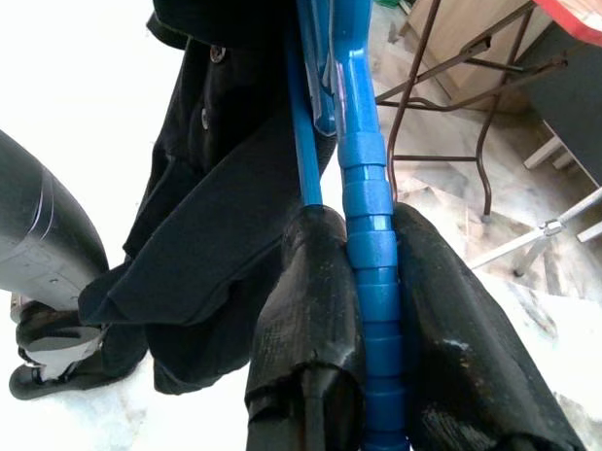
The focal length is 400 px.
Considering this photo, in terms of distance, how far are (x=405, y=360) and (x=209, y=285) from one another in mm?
159

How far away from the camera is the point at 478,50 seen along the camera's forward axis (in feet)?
3.040

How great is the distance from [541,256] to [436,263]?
159.5cm

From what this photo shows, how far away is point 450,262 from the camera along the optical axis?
6.5 centimetres

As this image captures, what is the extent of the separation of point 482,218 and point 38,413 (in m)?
1.369

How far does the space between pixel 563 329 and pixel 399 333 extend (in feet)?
4.789

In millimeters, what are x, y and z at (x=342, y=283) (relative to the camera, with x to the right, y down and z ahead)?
(6, 9, 61)

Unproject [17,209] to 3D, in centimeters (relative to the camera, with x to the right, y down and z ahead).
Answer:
(-18.2, -1.0, 25.3)

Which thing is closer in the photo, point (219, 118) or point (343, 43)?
point (343, 43)

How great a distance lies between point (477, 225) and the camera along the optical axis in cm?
137.3

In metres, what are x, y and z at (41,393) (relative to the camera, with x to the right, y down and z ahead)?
(-0.431, 0.278, 0.657)

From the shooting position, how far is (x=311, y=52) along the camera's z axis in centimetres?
10.2

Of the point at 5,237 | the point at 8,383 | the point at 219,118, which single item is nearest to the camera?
the point at 219,118

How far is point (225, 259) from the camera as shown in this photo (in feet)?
0.641

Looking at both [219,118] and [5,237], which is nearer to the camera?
[219,118]

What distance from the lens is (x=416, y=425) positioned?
58mm

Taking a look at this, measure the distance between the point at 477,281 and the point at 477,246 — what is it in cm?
136.0

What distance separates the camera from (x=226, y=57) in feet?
0.502

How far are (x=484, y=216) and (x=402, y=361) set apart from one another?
1494 millimetres

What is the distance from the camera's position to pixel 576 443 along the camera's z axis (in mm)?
54

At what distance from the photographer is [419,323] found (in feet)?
0.188

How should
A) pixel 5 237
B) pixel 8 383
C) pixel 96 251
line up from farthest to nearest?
pixel 8 383 > pixel 96 251 > pixel 5 237

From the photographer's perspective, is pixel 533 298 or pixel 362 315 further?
pixel 533 298
